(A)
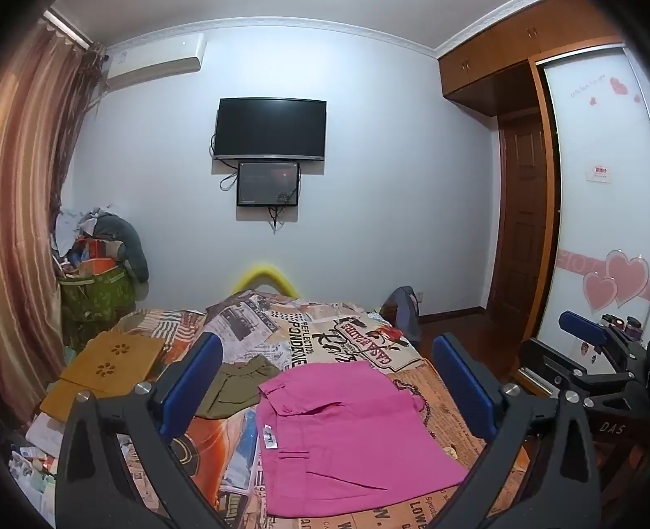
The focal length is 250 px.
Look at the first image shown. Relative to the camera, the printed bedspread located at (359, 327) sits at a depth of 0.88 m.
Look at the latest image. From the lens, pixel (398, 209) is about 1.85 m away.
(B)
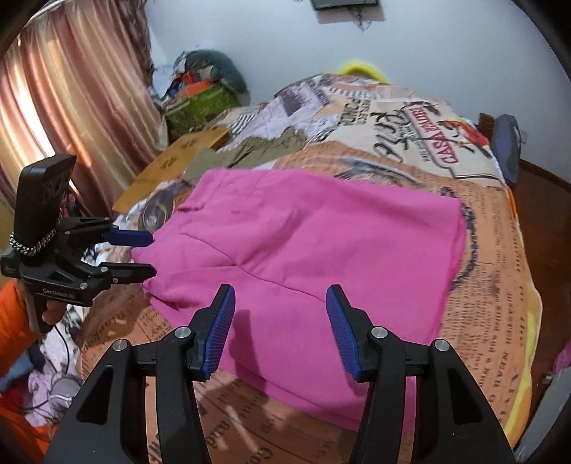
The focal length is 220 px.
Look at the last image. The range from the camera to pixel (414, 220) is 0.21 m.
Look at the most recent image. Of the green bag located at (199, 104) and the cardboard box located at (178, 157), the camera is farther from the green bag.
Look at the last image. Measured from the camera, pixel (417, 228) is 0.20 m away.
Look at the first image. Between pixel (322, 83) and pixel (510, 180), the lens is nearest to pixel (322, 83).
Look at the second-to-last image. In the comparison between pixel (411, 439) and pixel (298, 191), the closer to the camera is pixel (411, 439).
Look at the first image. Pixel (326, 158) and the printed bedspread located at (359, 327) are 1.24 m apart.
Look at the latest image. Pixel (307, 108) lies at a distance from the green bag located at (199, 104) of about 1.14 m.
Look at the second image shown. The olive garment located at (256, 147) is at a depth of 0.54 m.
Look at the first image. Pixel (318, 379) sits 0.54 m from the camera.
